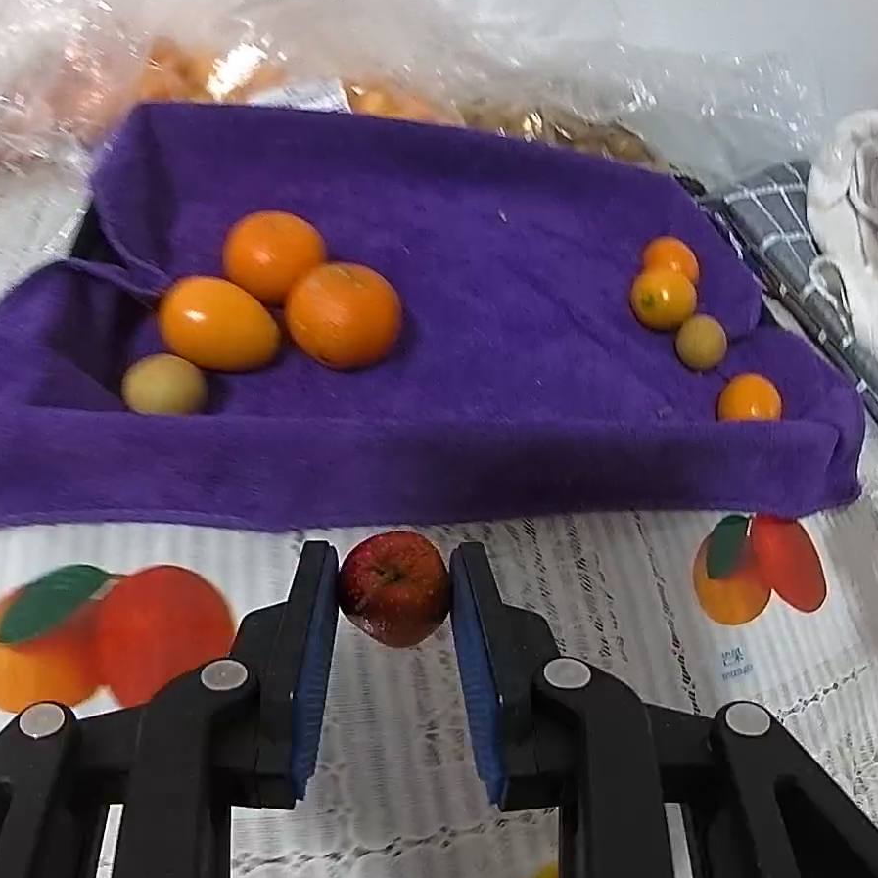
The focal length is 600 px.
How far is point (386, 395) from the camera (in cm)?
21.9
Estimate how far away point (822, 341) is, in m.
0.322
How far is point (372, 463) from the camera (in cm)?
17.2
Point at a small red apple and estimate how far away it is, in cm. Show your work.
Location: (394, 587)
Edge pixels: (369, 537), (421, 642)
Size in pixels = √((421 - 369)² + (642 - 537)²) = 117 px
Actual size ≈ 2.4 cm
Distance from the camera = focal length × actual size / size in pixels = 600 × 2.4 / 117 = 12.3 cm
